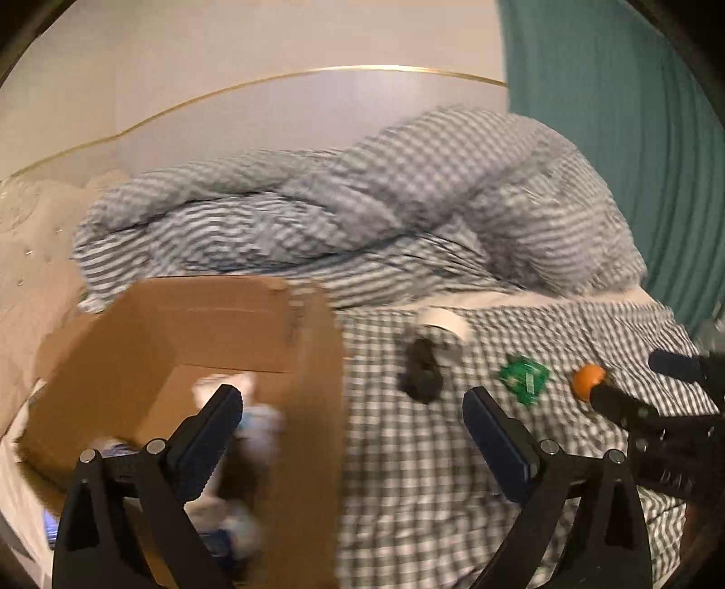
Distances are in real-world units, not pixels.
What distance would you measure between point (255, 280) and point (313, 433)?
0.548ft

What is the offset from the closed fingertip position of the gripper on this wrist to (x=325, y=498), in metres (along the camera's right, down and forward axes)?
(-0.020, 0.106, 0.042)

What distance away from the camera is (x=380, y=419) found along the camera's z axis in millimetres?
301

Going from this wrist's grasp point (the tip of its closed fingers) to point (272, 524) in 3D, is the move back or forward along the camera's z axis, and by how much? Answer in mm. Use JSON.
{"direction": "back", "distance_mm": 28}

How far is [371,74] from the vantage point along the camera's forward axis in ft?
2.925

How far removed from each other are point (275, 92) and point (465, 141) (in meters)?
1.073

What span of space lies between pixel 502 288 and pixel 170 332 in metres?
0.586

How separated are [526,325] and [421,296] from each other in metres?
0.202

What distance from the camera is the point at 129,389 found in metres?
0.260

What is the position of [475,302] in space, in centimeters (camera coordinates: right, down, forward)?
(22.6, -1.2, 47.8)

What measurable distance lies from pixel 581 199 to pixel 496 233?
218 mm

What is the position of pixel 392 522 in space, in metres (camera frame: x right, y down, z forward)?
(0.037, 0.198, 0.203)

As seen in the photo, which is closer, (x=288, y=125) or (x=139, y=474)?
(x=139, y=474)

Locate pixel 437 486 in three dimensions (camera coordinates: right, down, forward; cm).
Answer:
(8.5, 17.6, 22.8)

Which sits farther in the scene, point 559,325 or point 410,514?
point 559,325

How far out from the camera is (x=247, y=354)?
338 mm

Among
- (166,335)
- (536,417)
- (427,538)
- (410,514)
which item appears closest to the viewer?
(427,538)

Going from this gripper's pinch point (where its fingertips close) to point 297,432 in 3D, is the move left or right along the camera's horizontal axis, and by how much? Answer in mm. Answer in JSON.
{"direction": "left", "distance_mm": 34}

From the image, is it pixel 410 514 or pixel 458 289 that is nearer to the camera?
pixel 410 514

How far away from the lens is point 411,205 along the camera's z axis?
373 millimetres

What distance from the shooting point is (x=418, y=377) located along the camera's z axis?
1.070ft

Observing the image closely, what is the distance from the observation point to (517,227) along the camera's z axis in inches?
15.63

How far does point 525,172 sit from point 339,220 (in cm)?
35.1

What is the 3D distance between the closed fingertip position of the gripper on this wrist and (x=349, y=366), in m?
0.249

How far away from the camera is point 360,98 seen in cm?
97.0

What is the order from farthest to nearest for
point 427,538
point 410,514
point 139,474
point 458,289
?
point 458,289 > point 410,514 > point 427,538 > point 139,474

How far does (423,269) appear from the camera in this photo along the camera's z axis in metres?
0.479
